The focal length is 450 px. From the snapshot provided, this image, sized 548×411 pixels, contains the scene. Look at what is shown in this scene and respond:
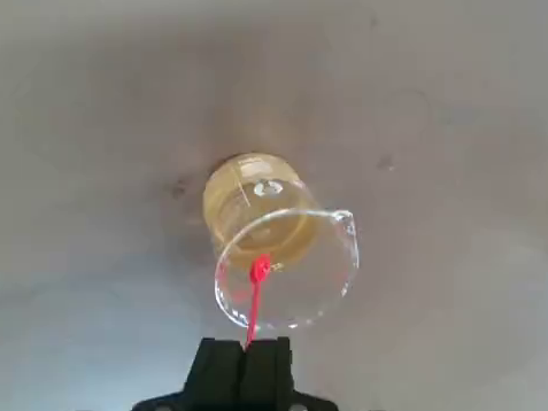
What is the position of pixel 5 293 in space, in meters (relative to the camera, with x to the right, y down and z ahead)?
(-0.185, 0.061, 0.302)

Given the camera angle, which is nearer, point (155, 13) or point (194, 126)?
point (155, 13)

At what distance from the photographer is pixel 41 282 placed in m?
0.305

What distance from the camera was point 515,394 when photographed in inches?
19.90

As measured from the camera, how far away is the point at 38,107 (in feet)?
0.837

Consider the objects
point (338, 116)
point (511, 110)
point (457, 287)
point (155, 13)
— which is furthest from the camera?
point (457, 287)

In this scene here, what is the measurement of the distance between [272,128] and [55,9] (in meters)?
0.138

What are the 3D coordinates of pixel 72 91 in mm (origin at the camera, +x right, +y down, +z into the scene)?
(-115, -65, 256)

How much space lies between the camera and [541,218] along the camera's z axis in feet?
1.272

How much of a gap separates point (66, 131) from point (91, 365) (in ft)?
0.627

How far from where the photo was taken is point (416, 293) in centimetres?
39.3

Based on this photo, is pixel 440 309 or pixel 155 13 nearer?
pixel 155 13

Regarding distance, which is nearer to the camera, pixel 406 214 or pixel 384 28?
pixel 384 28

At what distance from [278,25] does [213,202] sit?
0.113m

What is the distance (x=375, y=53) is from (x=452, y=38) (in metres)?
0.054

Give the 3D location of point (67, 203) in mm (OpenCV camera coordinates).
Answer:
(-133, -1, 284)

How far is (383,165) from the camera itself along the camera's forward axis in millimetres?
326

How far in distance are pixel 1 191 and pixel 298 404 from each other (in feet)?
0.810

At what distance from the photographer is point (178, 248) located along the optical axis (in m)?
0.318

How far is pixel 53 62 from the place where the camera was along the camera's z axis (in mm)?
247

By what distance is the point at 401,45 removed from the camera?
28.9cm

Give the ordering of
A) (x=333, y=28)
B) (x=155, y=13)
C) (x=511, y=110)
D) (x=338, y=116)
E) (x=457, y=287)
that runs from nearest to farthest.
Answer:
(x=155, y=13)
(x=333, y=28)
(x=338, y=116)
(x=511, y=110)
(x=457, y=287)

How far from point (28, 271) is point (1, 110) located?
110 mm
